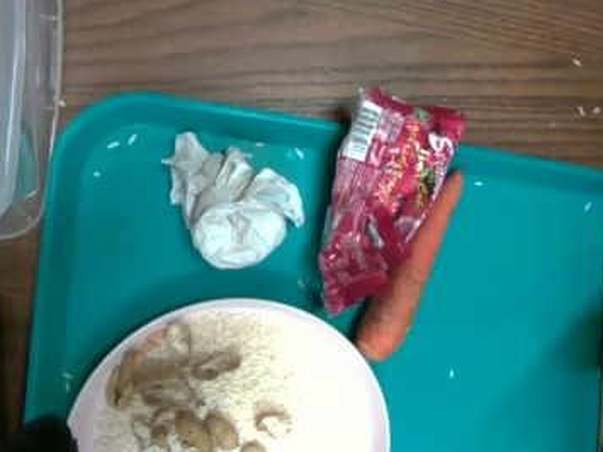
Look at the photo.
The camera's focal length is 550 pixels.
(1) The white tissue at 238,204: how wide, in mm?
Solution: roughly 71 millimetres
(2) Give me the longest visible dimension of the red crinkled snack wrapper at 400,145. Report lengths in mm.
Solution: Approximately 127 millimetres.
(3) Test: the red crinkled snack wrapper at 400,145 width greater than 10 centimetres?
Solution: No.
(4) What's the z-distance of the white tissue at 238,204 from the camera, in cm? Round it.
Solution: The depth is 30 centimetres.
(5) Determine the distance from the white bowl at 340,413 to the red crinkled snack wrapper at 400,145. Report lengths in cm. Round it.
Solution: My estimate is 17 centimetres.
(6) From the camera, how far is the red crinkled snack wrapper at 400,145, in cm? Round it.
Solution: Close to 32 centimetres.
